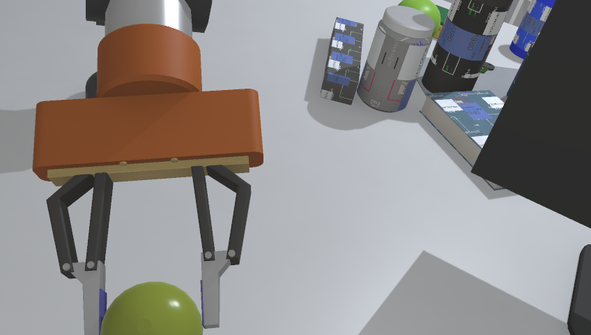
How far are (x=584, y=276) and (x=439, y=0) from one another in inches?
29.57

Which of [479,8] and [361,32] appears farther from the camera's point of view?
[361,32]

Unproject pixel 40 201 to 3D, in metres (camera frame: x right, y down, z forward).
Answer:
(-0.238, 0.032, 0.583)

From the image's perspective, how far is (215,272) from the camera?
39.9cm

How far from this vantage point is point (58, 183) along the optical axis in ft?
1.403

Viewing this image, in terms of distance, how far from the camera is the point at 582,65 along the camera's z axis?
0.546m

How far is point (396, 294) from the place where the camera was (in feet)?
1.936

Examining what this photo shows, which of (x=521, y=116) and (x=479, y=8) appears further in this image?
(x=479, y=8)

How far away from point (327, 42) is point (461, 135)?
0.291 m

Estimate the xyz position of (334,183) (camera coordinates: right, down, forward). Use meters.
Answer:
(0.044, 0.018, 0.705)

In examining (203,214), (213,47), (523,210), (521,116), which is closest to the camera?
(203,214)

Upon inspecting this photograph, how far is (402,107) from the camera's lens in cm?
85.4

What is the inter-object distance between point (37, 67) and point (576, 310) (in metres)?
0.660

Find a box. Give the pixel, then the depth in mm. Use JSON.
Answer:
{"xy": [343, 62], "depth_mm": 860}

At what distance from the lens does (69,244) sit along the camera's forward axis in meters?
0.402

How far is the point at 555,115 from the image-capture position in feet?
1.894

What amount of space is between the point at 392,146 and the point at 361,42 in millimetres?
208

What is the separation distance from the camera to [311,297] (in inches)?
22.20

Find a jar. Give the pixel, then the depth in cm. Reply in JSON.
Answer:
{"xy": [395, 58], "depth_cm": 80.1}
